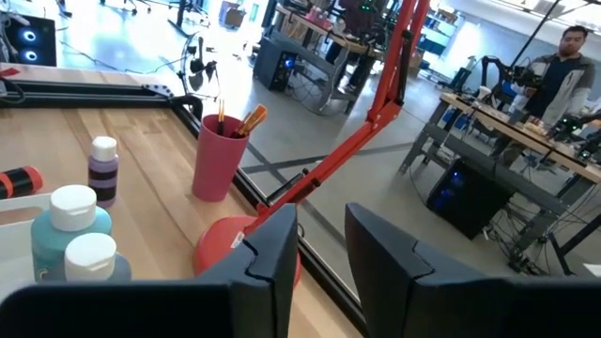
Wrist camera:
Suppose the image is rotated so its right edge becomes the top edge. Would the white cap near x=90, y=252 be above or below the red lamp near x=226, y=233?
Answer:
below
Suppose someone mistakenly exchanged the positions of the white cap near x=90, y=252 and the red cup. Would the red cup end up on the left or right of the white cap near x=90, y=252 from this camera's view?
Answer:
left
Assuming they are the same real size, which would fill less of this camera's frame, the white cap near x=90, y=252 or the red lamp?
Answer:
the red lamp
If a point cloud filter discards everything beyond a cutoff distance, which of the white cap near x=90, y=252 or the red cup could survive while the other is cut?
Answer:
the white cap
